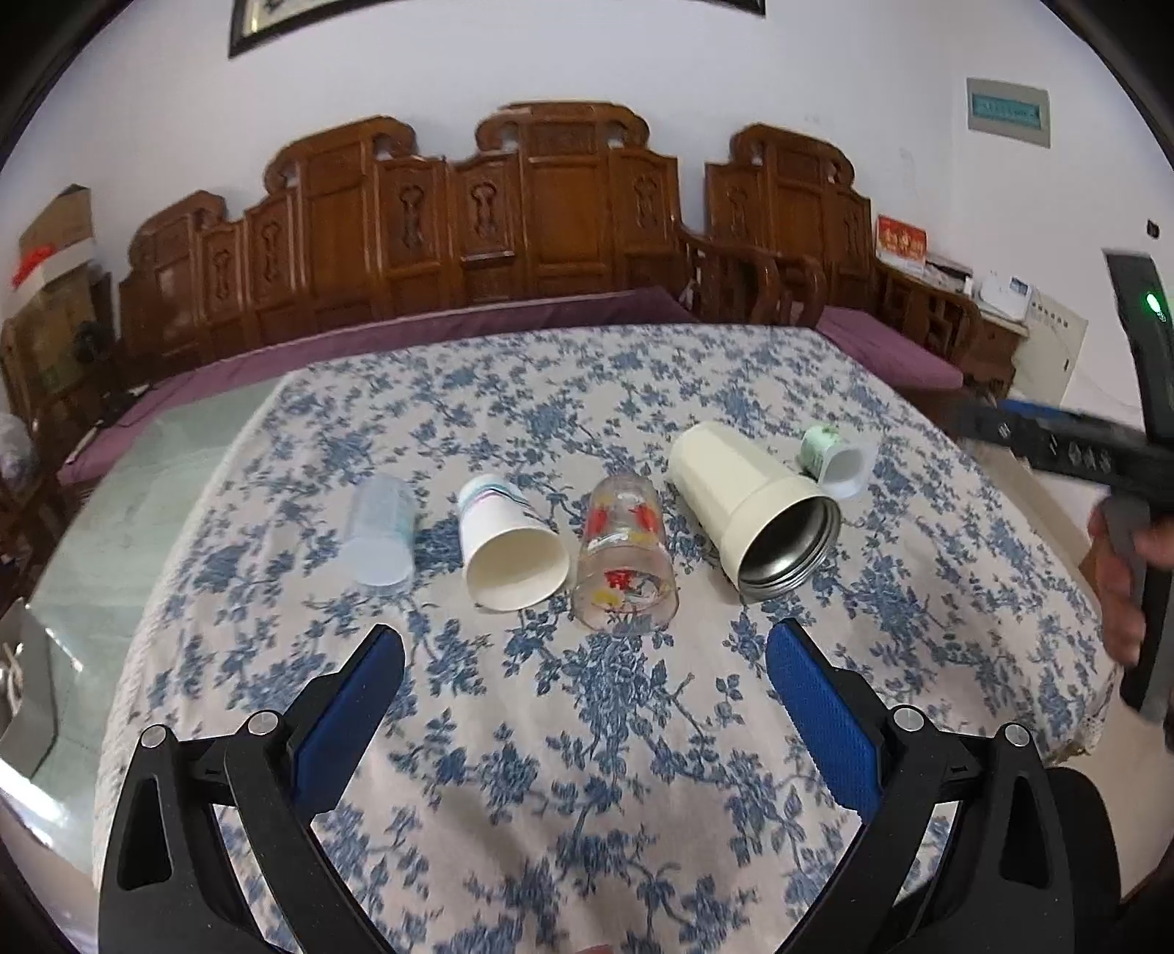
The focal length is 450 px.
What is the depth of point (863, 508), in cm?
38.0
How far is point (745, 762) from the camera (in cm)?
21.6
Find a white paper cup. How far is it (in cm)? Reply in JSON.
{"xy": [515, 561], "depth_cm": 28.5}
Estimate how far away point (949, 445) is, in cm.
47.8
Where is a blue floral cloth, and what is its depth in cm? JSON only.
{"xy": [556, 787], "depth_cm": 21.0}
